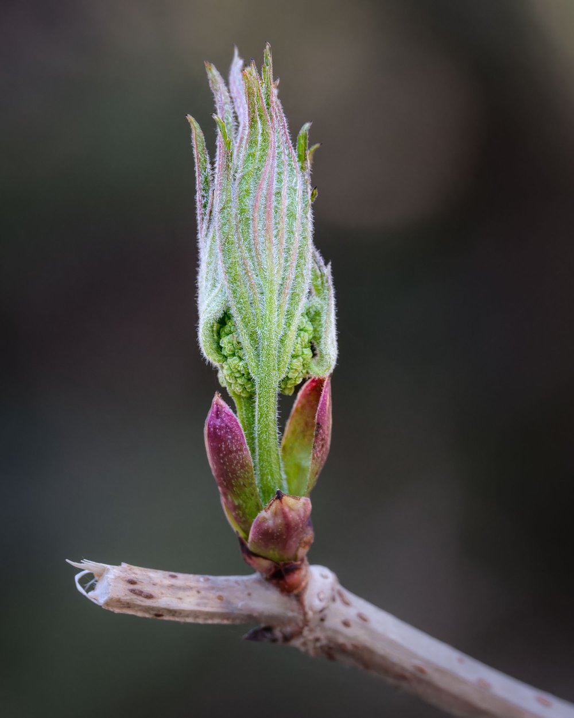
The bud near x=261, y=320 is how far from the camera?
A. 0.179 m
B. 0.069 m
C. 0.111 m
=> B. 0.069 m
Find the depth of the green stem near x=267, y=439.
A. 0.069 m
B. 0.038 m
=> A. 0.069 m
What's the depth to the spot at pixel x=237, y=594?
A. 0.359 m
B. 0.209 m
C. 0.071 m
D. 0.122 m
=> C. 0.071 m
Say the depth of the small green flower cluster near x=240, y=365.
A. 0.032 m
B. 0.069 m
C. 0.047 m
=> B. 0.069 m
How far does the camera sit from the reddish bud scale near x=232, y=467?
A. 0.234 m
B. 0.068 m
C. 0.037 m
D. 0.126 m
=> B. 0.068 m
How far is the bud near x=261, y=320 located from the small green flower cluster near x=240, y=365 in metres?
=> 0.004 m
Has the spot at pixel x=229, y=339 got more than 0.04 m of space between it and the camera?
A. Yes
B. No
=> A. Yes
